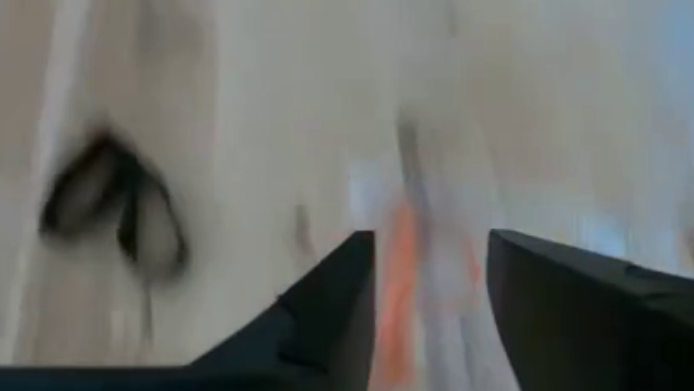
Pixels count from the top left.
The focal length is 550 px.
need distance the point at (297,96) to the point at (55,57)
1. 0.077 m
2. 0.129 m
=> 2
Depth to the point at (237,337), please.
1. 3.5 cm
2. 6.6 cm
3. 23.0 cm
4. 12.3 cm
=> 2
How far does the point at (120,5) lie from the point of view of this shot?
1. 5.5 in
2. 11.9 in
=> 2
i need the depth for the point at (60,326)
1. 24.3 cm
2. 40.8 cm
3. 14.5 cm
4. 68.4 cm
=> 1
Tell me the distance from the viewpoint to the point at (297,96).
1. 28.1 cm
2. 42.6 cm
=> 1
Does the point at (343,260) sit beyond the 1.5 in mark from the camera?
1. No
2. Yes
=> 2
